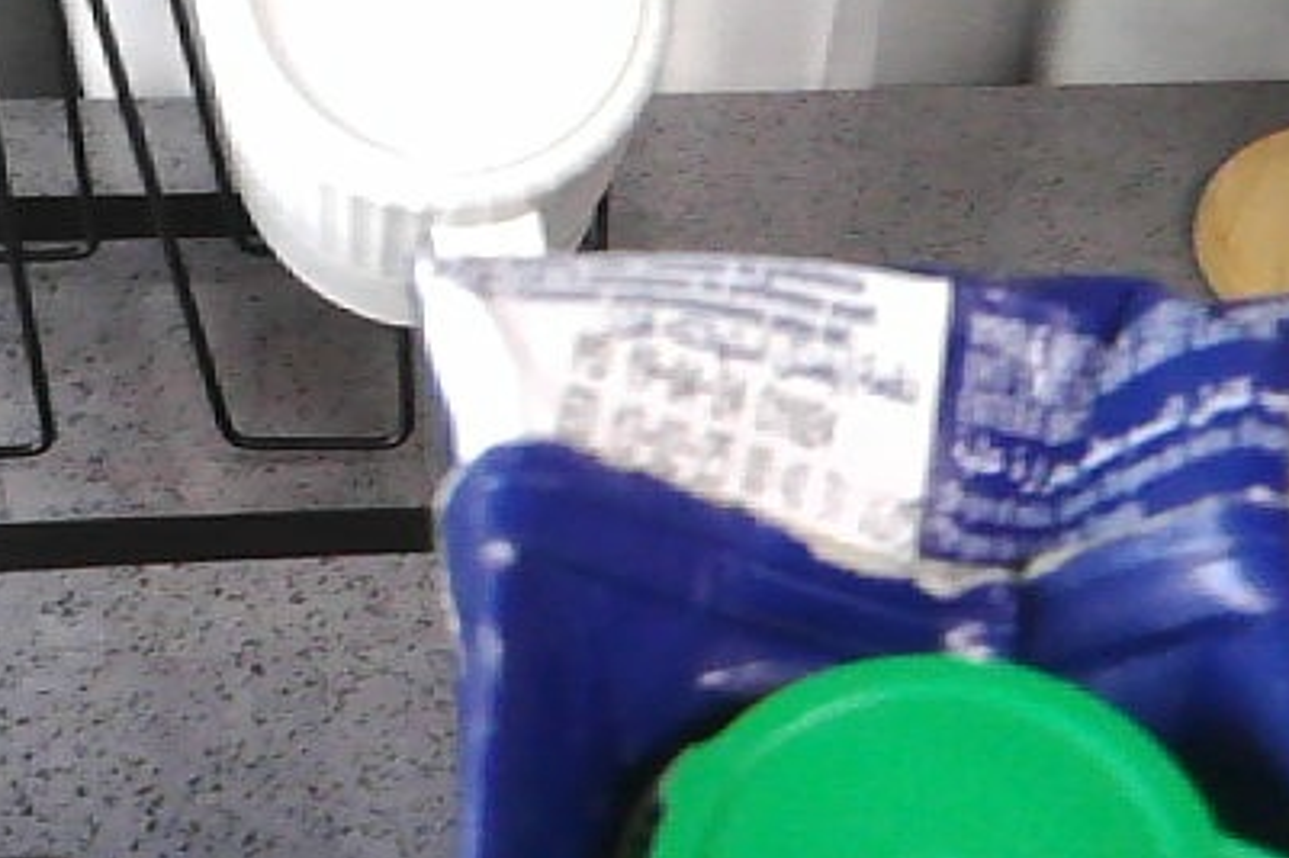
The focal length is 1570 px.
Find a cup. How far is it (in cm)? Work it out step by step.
Pixel: (429, 8)
Edge pixels: (213, 77), (654, 77)
Span in the image = 654 - 213 = 441 px
Actual span ≈ 6.8 cm
Depth = focal length * actual span / span in the image = 1570 * 6.8 / 441 = 24.2 cm
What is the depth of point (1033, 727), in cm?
8.4
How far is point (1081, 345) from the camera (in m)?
0.10
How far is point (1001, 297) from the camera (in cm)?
9.9
